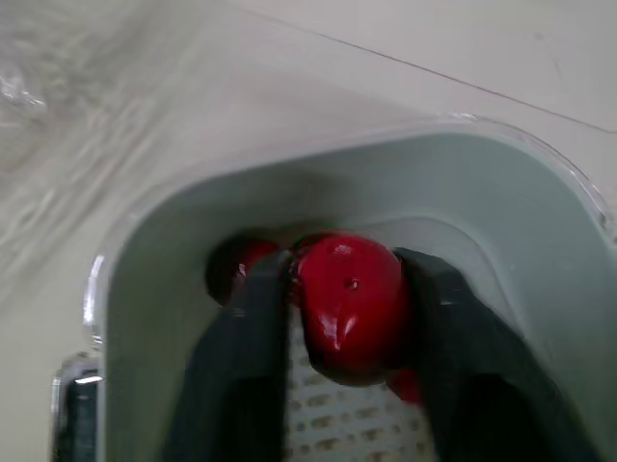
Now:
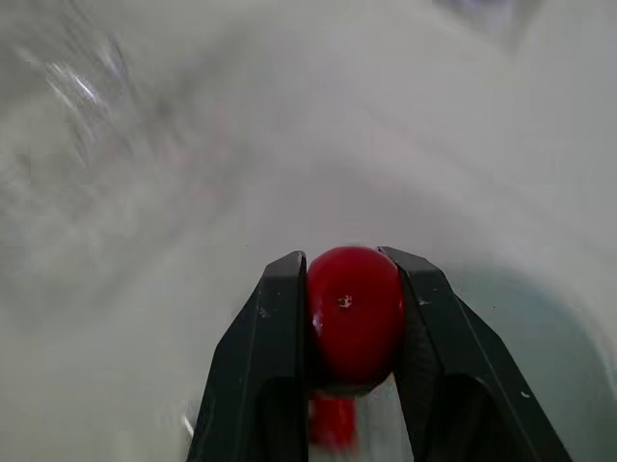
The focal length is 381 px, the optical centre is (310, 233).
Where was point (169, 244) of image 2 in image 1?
[96, 199]
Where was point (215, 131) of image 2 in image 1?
[132, 73]
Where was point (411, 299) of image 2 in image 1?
on the gripper
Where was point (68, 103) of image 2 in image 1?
out of view
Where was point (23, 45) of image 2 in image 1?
out of view
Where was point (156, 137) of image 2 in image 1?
[69, 92]
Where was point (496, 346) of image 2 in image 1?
on the gripper
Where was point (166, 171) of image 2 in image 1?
[84, 125]
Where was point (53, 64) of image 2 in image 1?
out of view
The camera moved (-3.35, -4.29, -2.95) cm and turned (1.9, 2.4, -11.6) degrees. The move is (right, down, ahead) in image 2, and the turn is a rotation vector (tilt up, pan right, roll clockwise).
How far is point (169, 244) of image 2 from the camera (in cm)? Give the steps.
Same point in image 1: (96, 199)
Lens distortion: small
Corrected for the turn = (96, 199) rotated by (-1.9, -2.4, 11.6) degrees = (86, 166)
Parallax in x = 86 - 169 = -83 px
Pixels from centre = 86 - 310 = -224 px
Depth = (focal length * move right - pixels from centre * move ahead) / parallax = (381 * (-3.35) - (-224) * (-2.95)) / (-83) = (-1276.35 - 660.8) / (-83) = -1937.15 / (-83) = 23.3 cm
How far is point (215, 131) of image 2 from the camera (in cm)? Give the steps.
Same point in image 1: (132, 73)
Lens distortion: small
Corrected for the turn = (132, 73) rotated by (-1.9, -2.4, 11.6) degrees = (150, 51)
Parallax in y = 51 - 131 = -80 px
Pixels from centre = 51 - 233 = -182 px
Depth = (focal length * move down - pixels from centre * move ahead) / parallax = (381 * (-4.29) - (-182) * (-2.95)) / (-80) = (-1634.49 - 536.9) / (-80) = -2171.39 / (-80) = 27.1 cm
